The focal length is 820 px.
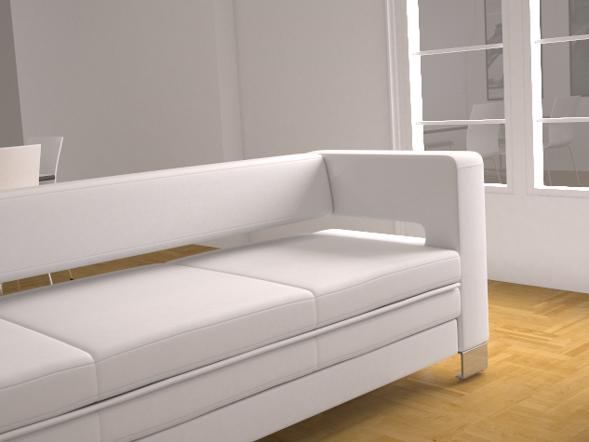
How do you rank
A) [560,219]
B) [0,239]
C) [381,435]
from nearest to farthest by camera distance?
[0,239]
[381,435]
[560,219]

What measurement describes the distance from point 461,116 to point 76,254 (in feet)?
9.09

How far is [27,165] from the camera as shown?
14.0 feet

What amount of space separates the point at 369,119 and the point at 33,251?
3.02 metres

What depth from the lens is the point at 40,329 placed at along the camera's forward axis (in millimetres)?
2194

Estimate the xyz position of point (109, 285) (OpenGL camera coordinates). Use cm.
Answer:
(-60, -21, -265)

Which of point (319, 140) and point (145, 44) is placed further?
point (145, 44)

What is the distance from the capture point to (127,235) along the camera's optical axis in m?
2.74

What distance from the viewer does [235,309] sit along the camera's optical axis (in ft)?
7.52

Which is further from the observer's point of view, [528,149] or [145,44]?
[145,44]

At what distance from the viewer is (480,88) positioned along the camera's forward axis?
4604 mm

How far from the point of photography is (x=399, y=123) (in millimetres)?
4984

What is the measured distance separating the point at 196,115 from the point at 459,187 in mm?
3488

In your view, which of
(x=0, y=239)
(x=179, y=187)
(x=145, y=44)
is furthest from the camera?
(x=145, y=44)

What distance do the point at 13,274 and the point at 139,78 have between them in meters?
4.37

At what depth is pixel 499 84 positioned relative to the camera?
451cm

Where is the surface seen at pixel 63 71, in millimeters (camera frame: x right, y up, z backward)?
(-2119, 1375, -7483)

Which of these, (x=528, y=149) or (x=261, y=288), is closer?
(x=261, y=288)

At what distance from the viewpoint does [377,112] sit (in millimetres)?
5102

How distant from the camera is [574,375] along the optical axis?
312cm

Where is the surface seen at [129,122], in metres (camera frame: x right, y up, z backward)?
(-1.37, 0.82, -6.81)

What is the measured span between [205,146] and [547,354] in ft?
11.1

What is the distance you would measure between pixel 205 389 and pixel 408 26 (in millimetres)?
3201
